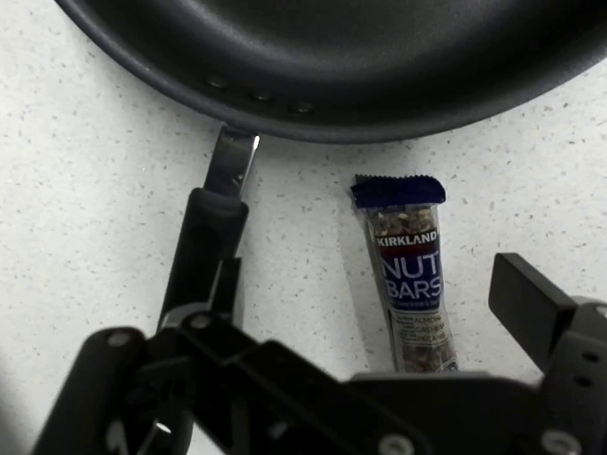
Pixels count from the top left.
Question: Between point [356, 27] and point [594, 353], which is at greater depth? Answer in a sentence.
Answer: Point [356, 27] is farther.

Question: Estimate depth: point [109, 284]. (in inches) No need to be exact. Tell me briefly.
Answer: Roughly 12 inches from the viewpoint.

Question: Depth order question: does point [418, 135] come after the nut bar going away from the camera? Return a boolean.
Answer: False

